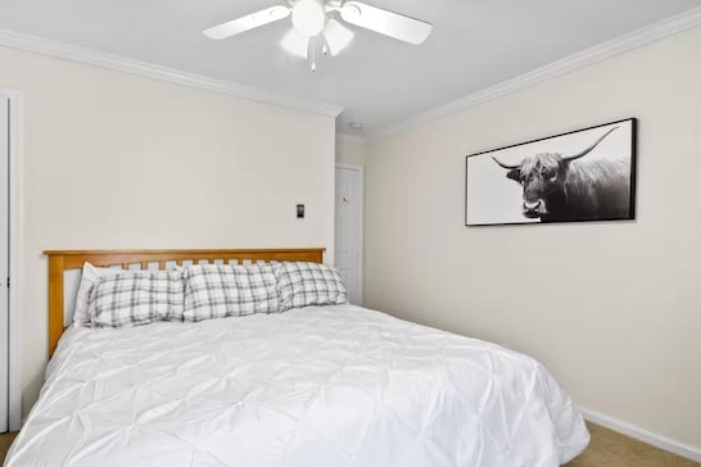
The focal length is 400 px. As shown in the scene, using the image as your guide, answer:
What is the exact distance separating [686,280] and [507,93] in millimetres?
1737

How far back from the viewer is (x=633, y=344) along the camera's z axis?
8.08ft

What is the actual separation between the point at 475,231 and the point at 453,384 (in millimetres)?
2099

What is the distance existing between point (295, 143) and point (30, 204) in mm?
1968

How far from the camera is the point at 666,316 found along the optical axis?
2.32 m

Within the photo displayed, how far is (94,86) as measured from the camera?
2.64m

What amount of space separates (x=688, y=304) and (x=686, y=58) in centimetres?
135

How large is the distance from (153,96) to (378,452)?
2.76 meters

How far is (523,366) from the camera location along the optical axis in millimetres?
1749

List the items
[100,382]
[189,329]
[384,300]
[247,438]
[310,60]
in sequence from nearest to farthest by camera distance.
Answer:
1. [247,438]
2. [100,382]
3. [189,329]
4. [310,60]
5. [384,300]

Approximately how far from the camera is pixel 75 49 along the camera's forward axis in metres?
2.53

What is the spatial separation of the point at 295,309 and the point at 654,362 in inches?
86.9

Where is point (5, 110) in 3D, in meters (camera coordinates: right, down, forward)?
(-2.09, -0.74, 2.38)

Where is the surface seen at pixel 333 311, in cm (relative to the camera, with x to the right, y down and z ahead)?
(-12, 55, 278)

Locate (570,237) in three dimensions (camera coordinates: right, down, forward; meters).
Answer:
(1.49, 0.03, 2.77)

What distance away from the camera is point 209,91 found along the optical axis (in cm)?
308

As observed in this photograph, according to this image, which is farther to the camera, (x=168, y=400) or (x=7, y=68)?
(x=7, y=68)

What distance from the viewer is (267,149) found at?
11.1ft

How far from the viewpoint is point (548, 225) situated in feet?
9.52

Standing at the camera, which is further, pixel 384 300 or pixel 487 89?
pixel 384 300

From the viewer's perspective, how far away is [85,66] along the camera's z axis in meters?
2.61

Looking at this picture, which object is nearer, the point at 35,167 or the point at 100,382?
the point at 100,382

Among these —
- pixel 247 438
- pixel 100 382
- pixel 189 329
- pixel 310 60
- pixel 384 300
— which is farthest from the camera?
pixel 384 300
